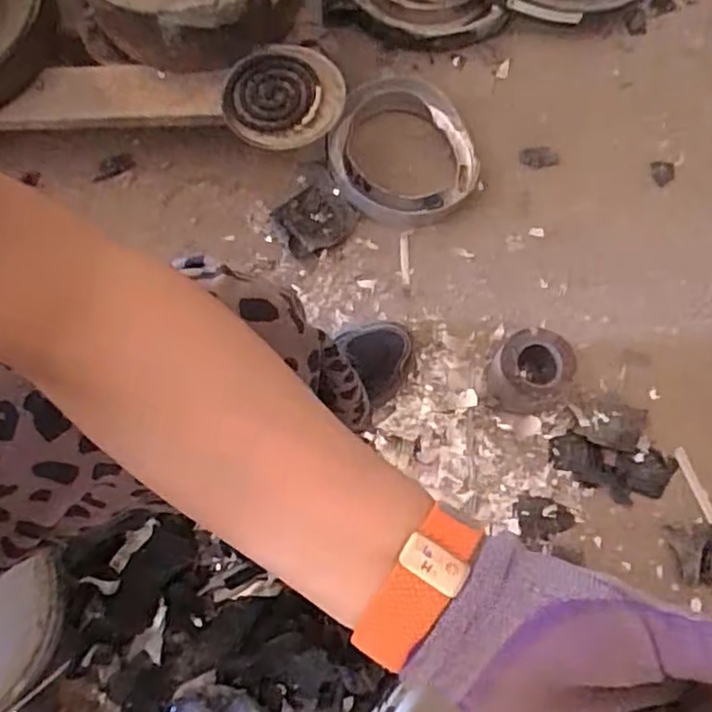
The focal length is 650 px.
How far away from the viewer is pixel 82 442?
33.1 centimetres

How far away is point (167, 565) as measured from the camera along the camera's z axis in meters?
0.716

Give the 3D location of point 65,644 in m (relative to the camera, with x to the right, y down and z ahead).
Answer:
(-0.301, 0.299, 0.678)

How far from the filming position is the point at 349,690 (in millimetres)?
666

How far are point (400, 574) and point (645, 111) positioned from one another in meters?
0.892

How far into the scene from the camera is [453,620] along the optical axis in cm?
22.9

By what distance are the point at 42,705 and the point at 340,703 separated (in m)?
0.321

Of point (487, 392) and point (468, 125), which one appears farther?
point (468, 125)

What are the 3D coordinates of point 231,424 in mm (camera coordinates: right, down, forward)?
(-49, 27, 260)

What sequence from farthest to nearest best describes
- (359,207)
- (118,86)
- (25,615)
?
(359,207) > (118,86) > (25,615)

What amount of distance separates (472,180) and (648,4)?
38.9cm

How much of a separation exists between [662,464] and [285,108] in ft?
2.046

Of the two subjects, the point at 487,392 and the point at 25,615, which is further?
the point at 487,392

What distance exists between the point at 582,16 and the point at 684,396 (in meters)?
0.544

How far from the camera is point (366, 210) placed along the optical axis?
2.837 feet

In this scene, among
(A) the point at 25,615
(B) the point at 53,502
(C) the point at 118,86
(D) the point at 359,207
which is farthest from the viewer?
(D) the point at 359,207

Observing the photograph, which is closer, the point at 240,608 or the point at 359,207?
the point at 240,608

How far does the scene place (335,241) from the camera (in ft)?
2.782

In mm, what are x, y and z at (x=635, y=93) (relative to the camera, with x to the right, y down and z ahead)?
(395, -372, 925)

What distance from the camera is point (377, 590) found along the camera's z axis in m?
0.244

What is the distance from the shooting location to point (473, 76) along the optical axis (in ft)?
3.114

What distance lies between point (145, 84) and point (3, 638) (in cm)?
62.1

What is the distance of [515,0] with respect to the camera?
2.960 feet
